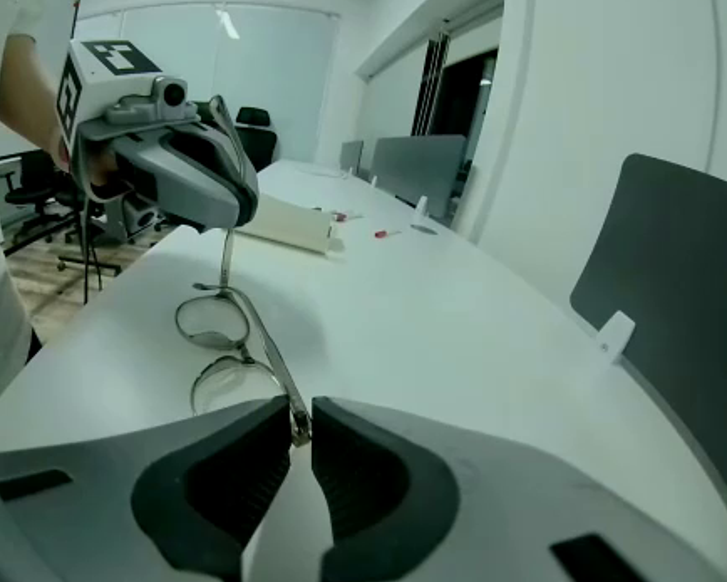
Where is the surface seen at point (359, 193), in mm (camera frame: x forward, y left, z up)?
(941, 7, 371)

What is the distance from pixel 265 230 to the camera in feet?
1.047

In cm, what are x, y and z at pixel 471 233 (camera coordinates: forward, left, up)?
(73.1, -31.8, 15.9)

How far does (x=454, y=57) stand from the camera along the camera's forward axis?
1.054m

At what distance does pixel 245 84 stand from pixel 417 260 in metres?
2.823

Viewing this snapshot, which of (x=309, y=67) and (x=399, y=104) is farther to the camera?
(x=309, y=67)

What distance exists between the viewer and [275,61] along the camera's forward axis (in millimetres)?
1885

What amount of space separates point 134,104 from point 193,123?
5.5cm

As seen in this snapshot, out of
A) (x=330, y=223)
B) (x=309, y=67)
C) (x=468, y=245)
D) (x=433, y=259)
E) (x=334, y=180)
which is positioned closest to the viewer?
(x=330, y=223)

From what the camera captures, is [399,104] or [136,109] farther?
[399,104]

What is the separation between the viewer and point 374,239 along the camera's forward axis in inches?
18.14

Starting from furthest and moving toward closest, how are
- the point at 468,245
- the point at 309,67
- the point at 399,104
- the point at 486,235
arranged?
the point at 309,67 → the point at 399,104 → the point at 486,235 → the point at 468,245

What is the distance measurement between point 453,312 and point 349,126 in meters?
2.788

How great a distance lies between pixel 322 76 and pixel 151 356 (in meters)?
3.001

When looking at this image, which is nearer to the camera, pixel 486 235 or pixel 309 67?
pixel 486 235

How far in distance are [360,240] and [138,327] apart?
35.3 cm

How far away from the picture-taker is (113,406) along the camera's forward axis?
8.9 cm

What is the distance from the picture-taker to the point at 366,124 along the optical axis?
2.195m

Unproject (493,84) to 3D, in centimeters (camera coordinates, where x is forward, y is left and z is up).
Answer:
(59.6, -41.0, 57.2)

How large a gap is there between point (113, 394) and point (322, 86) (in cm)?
300.2

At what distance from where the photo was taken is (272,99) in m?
2.082

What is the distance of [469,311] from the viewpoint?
30.8cm

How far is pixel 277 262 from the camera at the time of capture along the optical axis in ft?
0.923
